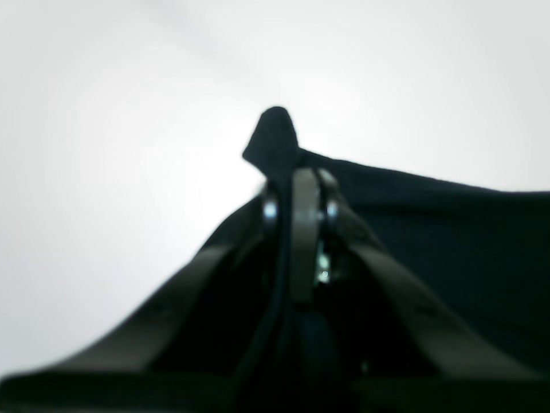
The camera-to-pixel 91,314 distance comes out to 6 inches.
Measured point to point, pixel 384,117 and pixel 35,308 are 8 inches apart.
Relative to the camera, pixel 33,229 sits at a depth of 7 inches.
